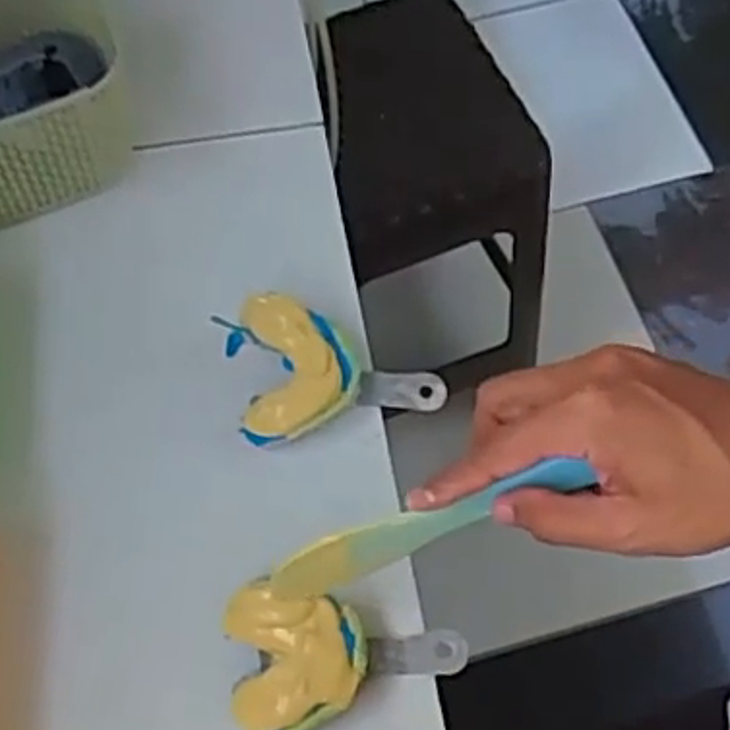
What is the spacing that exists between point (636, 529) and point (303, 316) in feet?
0.690

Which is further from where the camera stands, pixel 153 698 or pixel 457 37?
pixel 457 37

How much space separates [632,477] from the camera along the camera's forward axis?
396 mm

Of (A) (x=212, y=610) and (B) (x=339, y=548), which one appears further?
(A) (x=212, y=610)

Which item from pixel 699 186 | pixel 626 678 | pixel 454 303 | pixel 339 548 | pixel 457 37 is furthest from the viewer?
pixel 699 186

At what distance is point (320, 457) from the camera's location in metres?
0.550

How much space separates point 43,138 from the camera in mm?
569

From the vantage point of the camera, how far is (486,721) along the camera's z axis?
99.5cm

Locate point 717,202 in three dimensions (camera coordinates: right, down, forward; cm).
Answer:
(50.8, -23.1, 162.0)

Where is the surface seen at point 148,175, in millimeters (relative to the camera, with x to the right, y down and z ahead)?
(-125, -109, 635)

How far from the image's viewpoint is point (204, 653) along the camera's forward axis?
1.771ft

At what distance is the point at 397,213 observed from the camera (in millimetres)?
1062

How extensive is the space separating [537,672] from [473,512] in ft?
2.022

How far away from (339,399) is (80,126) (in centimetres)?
20.1

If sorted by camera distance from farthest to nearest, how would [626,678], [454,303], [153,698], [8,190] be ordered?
1. [454,303]
2. [626,678]
3. [8,190]
4. [153,698]

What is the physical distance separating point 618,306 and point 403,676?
3.938ft

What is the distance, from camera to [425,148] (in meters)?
1.124

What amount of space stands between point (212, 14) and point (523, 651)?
618mm

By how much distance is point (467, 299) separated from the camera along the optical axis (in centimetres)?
128.9

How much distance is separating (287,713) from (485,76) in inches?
33.26

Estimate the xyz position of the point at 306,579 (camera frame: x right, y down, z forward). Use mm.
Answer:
(-25, 93, 464)

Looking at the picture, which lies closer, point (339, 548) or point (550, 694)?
point (339, 548)

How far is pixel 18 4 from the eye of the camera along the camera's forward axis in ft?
2.038
